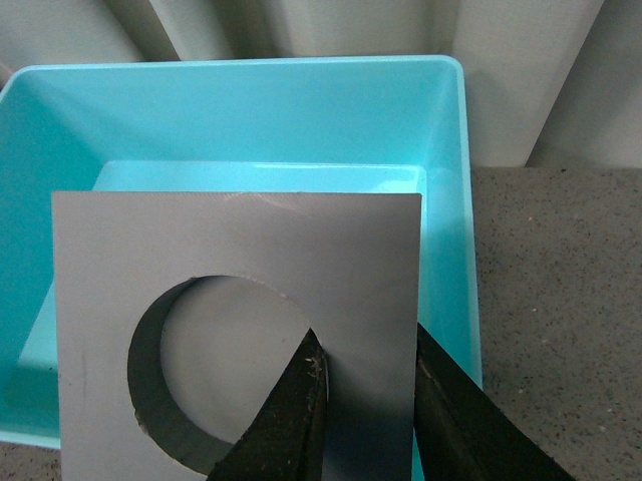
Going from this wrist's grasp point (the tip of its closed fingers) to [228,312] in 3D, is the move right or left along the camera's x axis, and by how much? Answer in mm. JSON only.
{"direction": "left", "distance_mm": 32}

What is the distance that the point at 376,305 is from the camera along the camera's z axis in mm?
86

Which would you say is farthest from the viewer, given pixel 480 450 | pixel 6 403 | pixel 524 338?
pixel 6 403

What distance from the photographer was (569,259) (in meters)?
0.283

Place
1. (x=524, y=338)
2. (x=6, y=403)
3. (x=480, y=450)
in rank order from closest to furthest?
(x=480, y=450), (x=524, y=338), (x=6, y=403)

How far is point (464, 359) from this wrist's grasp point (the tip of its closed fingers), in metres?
0.093

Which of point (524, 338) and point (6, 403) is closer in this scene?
point (524, 338)

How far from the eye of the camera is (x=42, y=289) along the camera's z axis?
1.035 ft

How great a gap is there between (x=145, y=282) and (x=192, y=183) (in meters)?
0.276

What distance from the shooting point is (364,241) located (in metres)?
0.086

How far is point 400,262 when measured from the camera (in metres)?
0.085

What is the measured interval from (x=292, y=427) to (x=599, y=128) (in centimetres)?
34.7

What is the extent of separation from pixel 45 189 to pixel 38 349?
4.90 inches

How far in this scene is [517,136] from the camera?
29.6 cm

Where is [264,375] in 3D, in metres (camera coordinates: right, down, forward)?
(-0.015, 0.033, 0.101)

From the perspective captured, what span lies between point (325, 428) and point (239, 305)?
0.036 metres

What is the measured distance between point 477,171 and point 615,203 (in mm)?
102

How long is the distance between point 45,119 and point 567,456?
433 millimetres

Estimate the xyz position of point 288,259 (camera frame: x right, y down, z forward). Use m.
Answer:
(-0.007, 0.003, 0.089)

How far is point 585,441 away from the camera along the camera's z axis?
23.2 centimetres

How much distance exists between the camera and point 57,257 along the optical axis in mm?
97

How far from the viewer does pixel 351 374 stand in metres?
0.087

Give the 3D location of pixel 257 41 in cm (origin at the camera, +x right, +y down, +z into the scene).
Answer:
(-4.7, -14.8, 28.9)

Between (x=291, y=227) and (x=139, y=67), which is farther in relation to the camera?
(x=139, y=67)

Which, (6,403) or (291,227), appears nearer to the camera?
(291,227)

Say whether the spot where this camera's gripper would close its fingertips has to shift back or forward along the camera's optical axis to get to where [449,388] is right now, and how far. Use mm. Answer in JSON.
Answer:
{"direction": "back", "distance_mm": 27}

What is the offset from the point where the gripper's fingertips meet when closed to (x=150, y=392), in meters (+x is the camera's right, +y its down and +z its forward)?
(-0.052, 0.015, 0.001)
